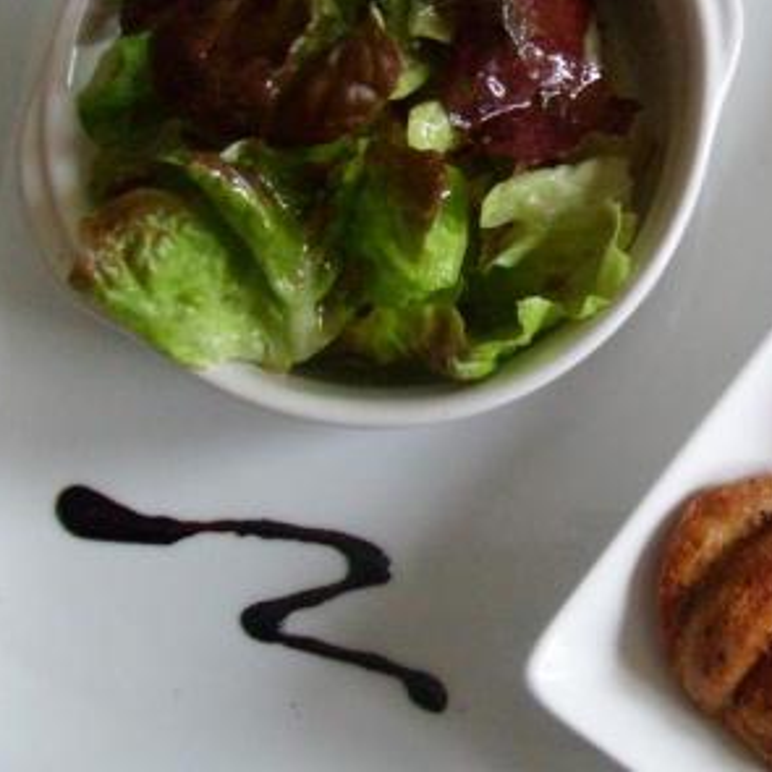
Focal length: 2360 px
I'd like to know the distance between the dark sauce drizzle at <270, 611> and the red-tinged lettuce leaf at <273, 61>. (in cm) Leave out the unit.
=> 8.4
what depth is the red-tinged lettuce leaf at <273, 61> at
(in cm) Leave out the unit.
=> 31.0
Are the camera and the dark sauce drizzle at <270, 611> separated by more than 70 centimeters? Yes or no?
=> No.
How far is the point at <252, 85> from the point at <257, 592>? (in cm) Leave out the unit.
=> 8.0
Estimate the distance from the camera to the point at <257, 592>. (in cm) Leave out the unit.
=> 34.5
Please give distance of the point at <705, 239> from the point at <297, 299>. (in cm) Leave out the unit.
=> 6.8
